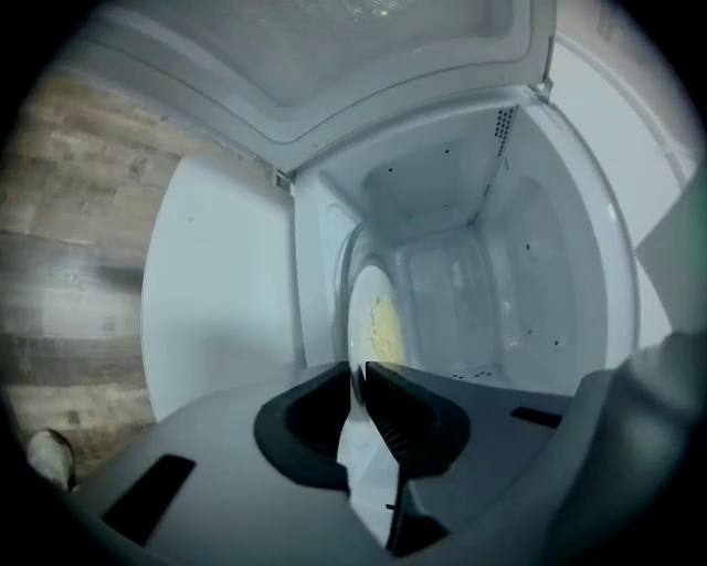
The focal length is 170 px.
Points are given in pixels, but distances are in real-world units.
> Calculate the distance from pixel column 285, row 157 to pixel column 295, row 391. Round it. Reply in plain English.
Between pixel column 285, row 157 and pixel column 295, row 391, the distance is 17 cm.
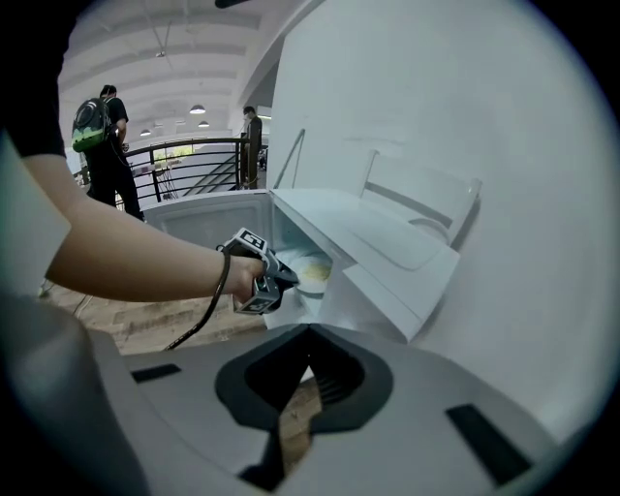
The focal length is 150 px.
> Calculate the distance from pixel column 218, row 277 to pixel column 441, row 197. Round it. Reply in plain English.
Between pixel column 218, row 277 and pixel column 441, row 197, the distance is 50 cm.
